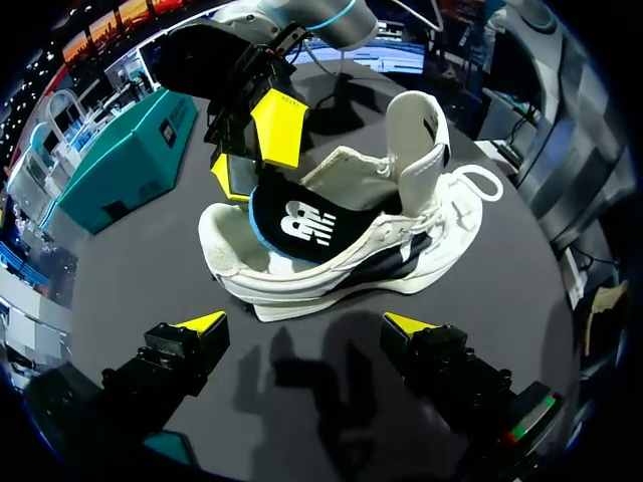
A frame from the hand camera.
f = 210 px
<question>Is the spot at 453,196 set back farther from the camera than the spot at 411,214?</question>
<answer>yes</answer>
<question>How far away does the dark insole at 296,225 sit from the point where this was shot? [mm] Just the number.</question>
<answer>137</answer>
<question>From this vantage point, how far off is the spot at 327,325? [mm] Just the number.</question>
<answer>197</answer>
